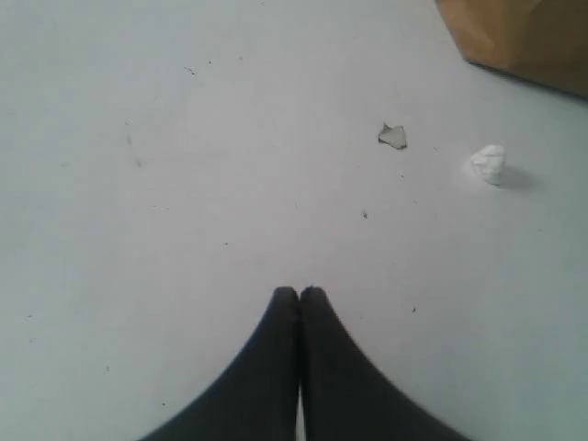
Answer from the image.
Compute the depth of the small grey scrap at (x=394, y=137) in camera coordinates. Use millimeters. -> The z-distance from the camera to the small grey scrap at (x=394, y=137) is 301 millimeters.
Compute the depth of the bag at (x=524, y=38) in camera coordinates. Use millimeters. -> The z-distance from the camera to the bag at (x=524, y=38) is 336 millimeters.
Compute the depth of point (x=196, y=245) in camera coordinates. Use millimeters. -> The z-distance from the camera to point (x=196, y=245) is 227 millimeters.
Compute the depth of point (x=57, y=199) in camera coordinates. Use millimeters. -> The z-distance from the camera to point (x=57, y=199) is 225 millimeters.
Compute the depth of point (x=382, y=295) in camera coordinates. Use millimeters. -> The z-distance from the camera to point (x=382, y=295) is 235 millimeters.
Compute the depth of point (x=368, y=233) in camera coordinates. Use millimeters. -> The z-distance from the camera to point (x=368, y=233) is 254 millimeters.
